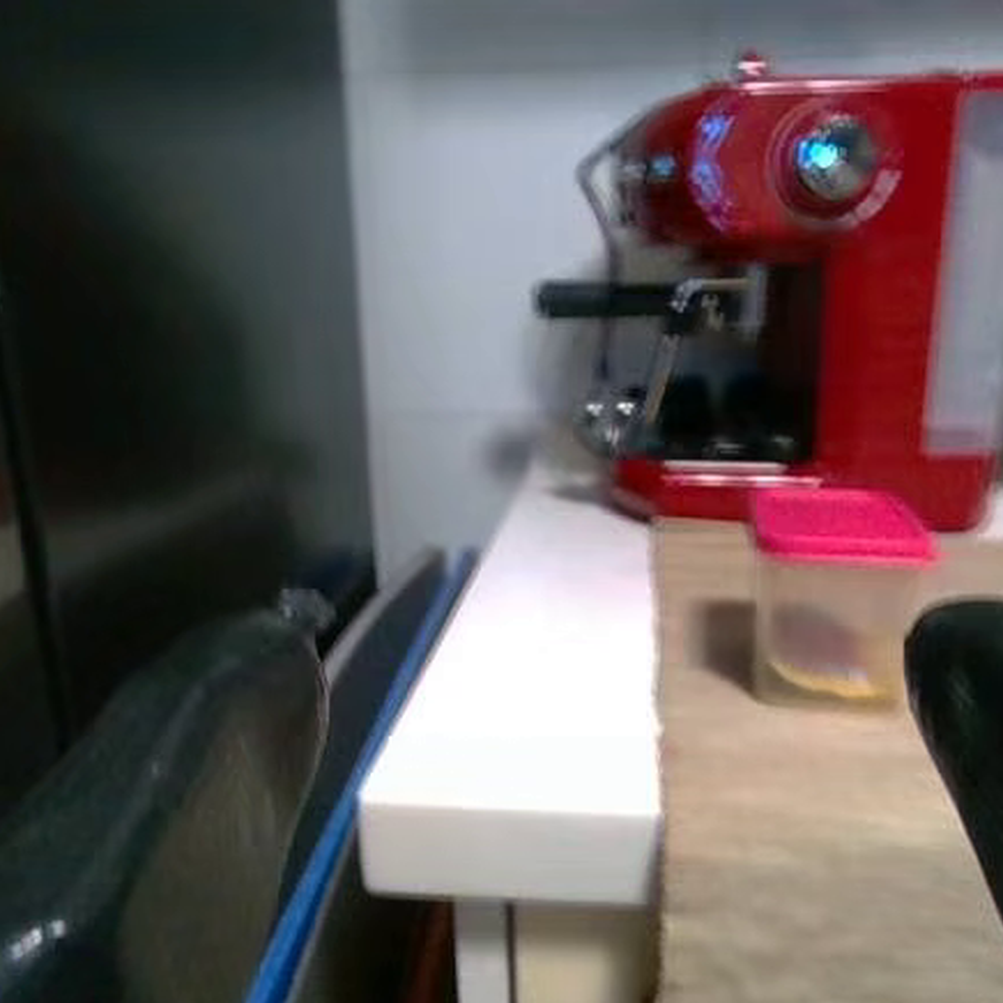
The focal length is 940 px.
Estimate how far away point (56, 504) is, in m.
0.351
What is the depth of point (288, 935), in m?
0.346
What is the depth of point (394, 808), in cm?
29.2
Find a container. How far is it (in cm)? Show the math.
Position in the image: (836, 608)
Opposite edges: (758, 594), (916, 594)
Span in the image = 916 - 758 = 158 px
True span ≈ 5.5 cm
Distance = focal length × true span / span in the image = 940 × 5.5 / 158 = 32.7 cm
